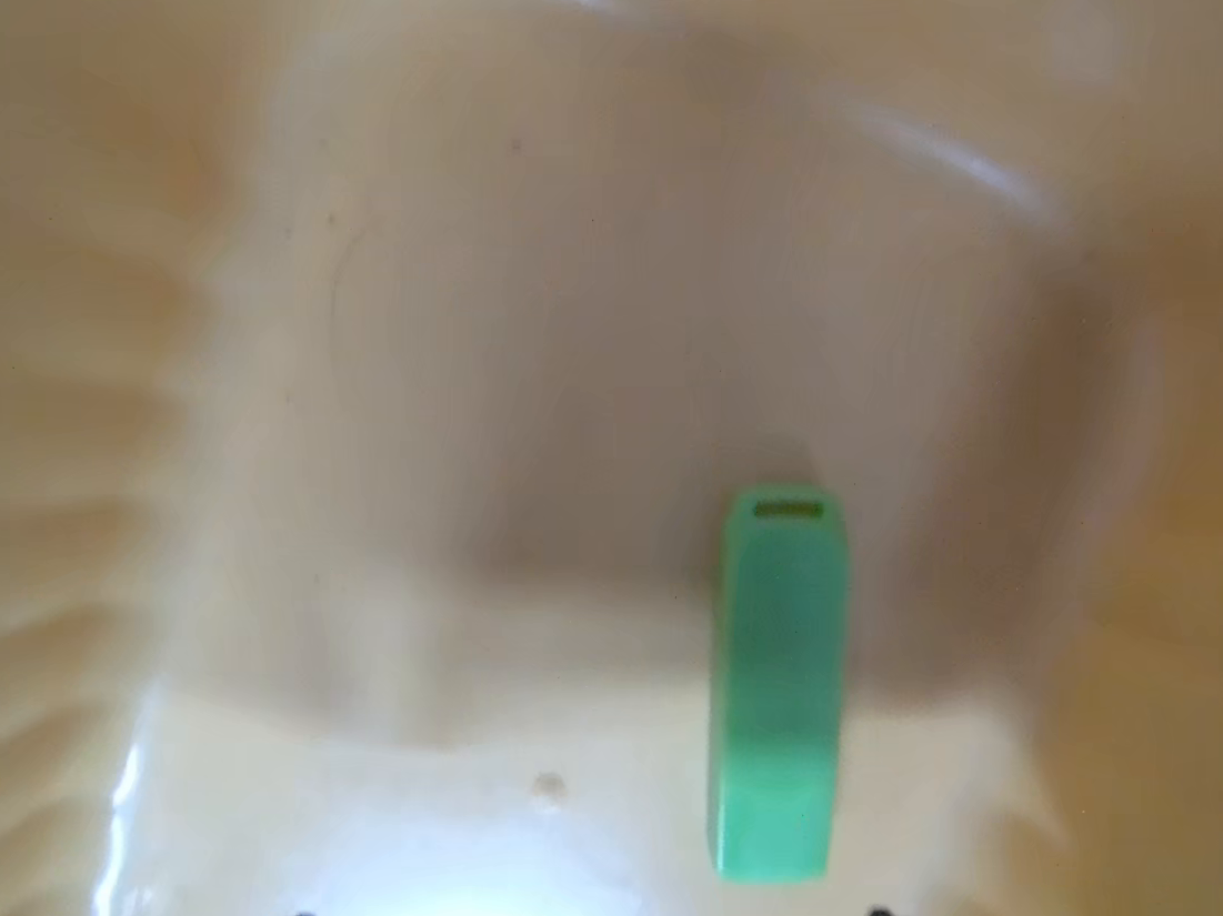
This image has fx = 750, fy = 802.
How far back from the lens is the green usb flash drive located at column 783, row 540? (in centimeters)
Approx. 11.1 cm.
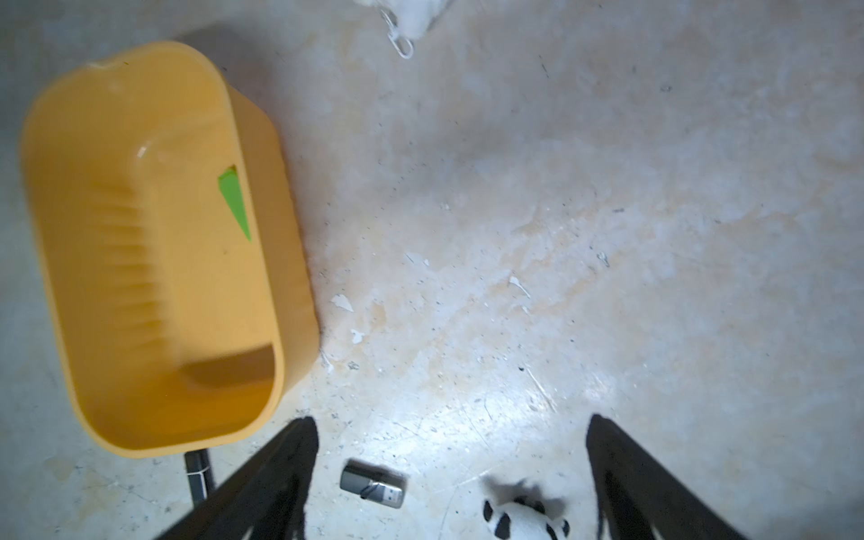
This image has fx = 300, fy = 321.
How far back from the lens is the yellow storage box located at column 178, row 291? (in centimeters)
Approx. 27.0 cm.
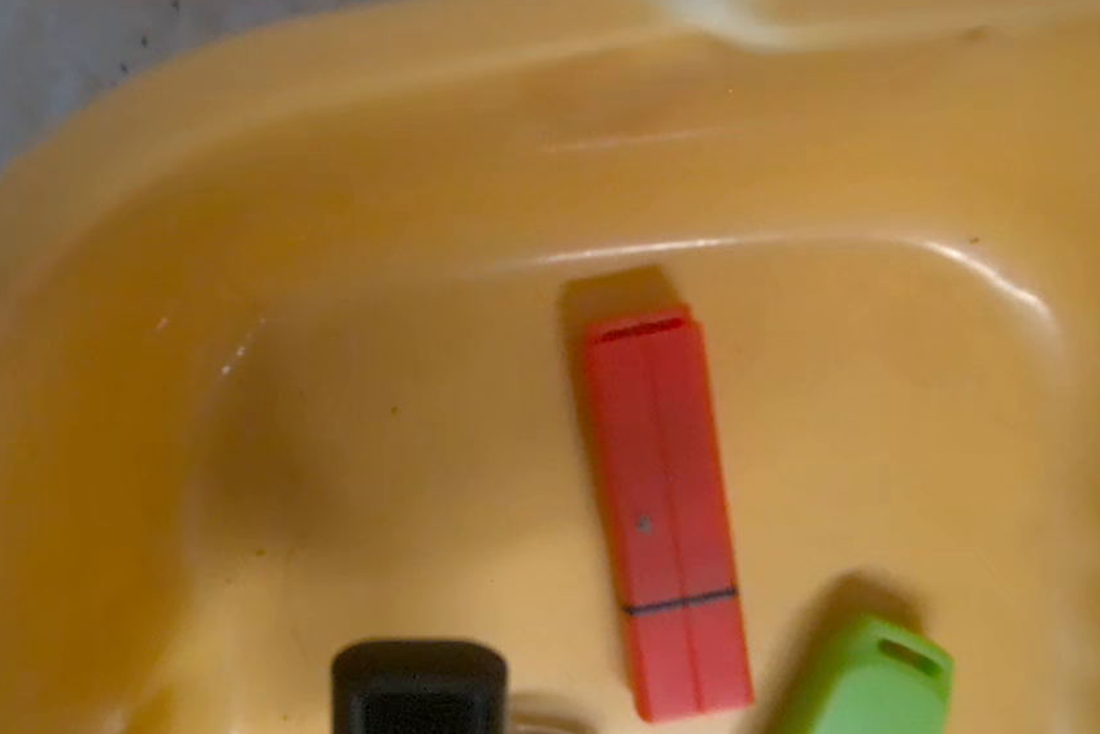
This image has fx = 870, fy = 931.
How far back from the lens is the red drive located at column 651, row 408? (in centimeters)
Approx. 12.4 cm.
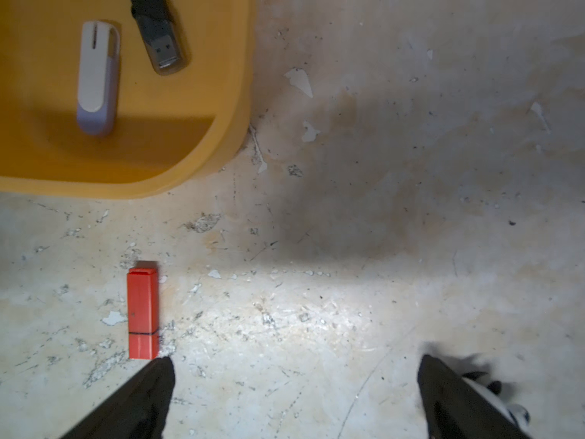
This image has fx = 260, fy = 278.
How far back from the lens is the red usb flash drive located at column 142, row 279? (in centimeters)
Approx. 16.1 cm.
